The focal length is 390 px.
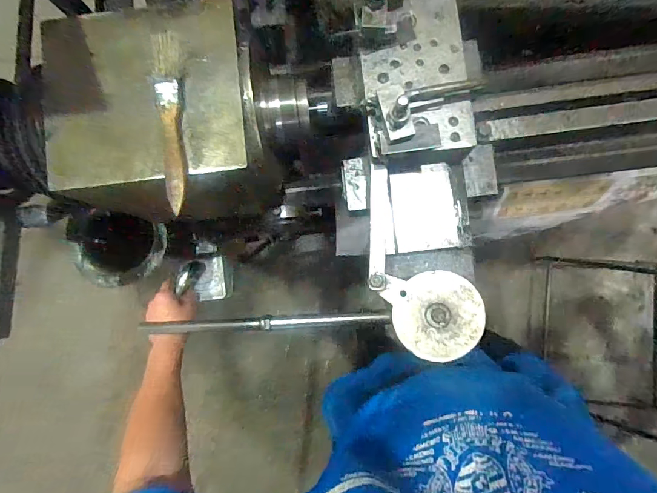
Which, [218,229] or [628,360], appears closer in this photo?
[218,229]

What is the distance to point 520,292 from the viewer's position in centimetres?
132.8

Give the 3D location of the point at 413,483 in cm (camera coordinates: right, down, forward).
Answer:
(6.0, 16.9, 27.5)

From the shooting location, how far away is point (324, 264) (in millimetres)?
1345

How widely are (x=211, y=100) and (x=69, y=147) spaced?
0.447 feet

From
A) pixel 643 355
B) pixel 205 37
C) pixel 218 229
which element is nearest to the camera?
pixel 205 37

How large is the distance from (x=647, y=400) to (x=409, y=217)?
4.223 feet

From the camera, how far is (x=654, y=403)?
1203 millimetres

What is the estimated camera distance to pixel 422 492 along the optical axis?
0.866 ft

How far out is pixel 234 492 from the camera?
4.360ft

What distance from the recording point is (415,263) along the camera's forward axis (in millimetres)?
471

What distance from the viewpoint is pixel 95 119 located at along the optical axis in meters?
0.36

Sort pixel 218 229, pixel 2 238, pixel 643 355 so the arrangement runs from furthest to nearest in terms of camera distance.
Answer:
1. pixel 643 355
2. pixel 218 229
3. pixel 2 238

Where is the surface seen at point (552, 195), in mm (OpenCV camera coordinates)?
(354, -81, 610)

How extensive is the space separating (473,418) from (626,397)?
1.31 metres

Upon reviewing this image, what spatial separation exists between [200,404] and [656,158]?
1372mm

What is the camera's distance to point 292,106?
0.38 meters

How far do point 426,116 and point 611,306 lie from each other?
4.150 feet

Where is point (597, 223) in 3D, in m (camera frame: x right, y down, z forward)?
(0.911, -0.077, 1.306)

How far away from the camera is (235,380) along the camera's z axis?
4.508 feet

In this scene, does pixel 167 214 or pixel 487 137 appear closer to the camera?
pixel 487 137
